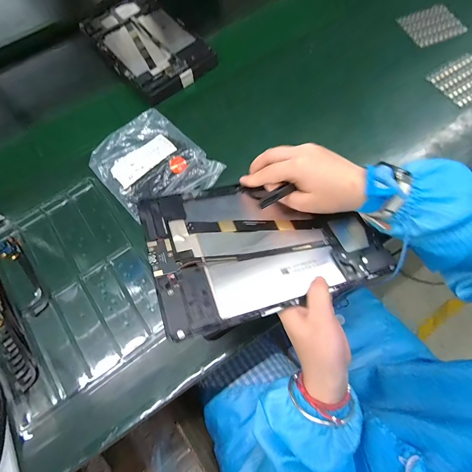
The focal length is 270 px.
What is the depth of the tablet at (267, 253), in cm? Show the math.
Edge pixels: (158, 305), (394, 258)
Real span ≈ 24.6 cm
Span in pixels = √((394 - 158)² + (305 - 258)²) = 241 px
Depth = focal length × real span / span in pixels = 270 × 24.6 / 241 = 27.6 cm
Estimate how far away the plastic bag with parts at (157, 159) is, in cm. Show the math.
Edge pixels: (140, 113), (207, 188)
Real span ≈ 15.1 cm
Span in pixels = √((207 - 140)² + (188 - 113)²) = 101 px
Depth = focal length × real span / span in pixels = 270 × 15.1 / 101 = 40.4 cm
